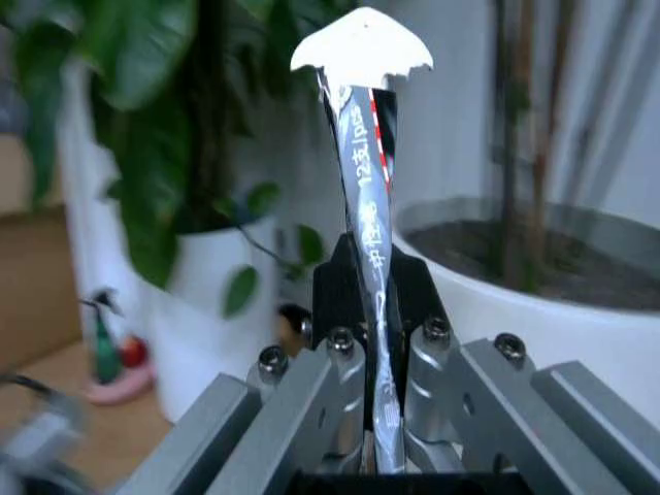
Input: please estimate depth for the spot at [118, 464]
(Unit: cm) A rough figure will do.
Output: Around 81 cm
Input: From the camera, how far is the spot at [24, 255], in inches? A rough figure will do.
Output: Around 41 in
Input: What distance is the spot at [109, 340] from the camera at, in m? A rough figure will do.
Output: Around 1.00 m
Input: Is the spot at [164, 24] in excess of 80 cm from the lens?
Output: No
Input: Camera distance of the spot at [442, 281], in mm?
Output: Around 336 mm
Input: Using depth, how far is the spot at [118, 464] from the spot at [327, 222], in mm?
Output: Around 757 mm
